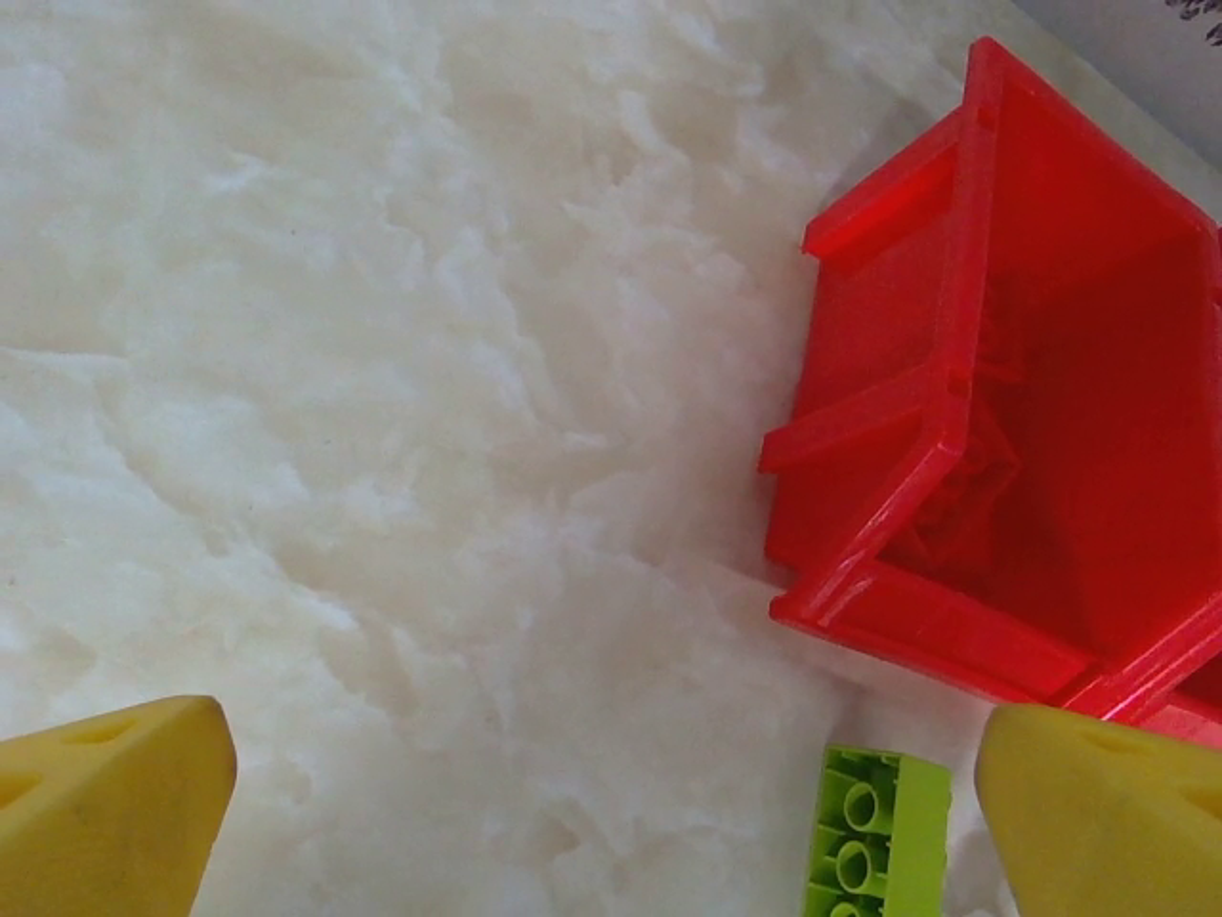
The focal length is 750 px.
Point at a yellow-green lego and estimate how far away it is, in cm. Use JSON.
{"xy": [884, 803], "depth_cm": 21.0}
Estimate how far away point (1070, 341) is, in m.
0.285
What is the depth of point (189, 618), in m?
0.170
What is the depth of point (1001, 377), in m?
0.277
